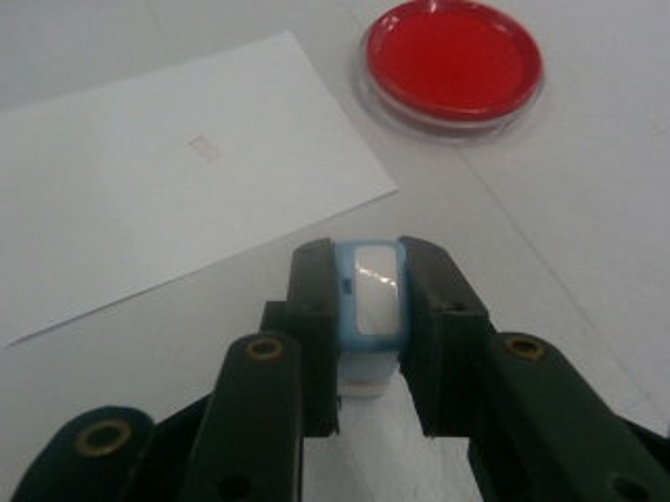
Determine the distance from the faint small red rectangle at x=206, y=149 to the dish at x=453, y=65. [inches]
4.4 in
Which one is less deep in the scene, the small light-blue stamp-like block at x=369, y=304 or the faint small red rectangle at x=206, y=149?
the small light-blue stamp-like block
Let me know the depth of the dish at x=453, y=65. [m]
0.196 m
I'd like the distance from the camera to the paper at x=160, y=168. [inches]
7.1 in
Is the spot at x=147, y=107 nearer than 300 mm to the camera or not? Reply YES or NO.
YES
